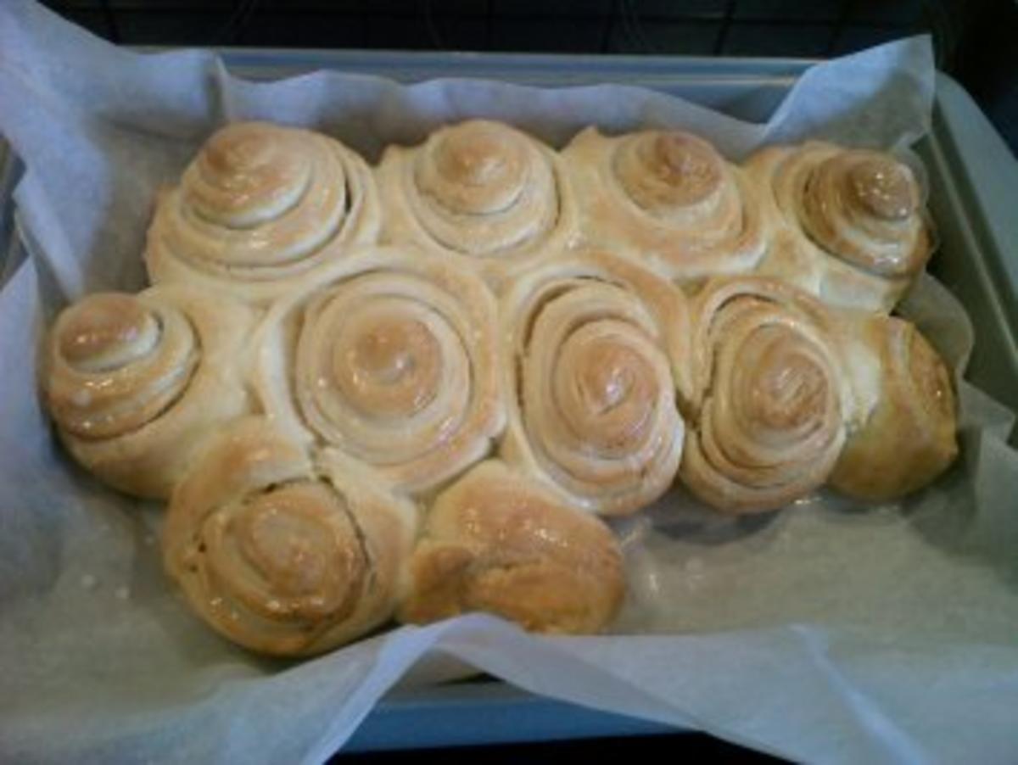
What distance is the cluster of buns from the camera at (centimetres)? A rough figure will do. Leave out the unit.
57
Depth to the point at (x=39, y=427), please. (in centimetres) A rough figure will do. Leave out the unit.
55
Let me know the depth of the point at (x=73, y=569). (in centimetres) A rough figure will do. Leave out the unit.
54
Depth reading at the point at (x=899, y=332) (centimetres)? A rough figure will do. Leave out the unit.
60
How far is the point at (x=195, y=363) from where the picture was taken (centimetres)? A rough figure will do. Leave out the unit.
56
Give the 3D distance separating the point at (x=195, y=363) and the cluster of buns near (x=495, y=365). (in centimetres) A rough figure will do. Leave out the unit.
10
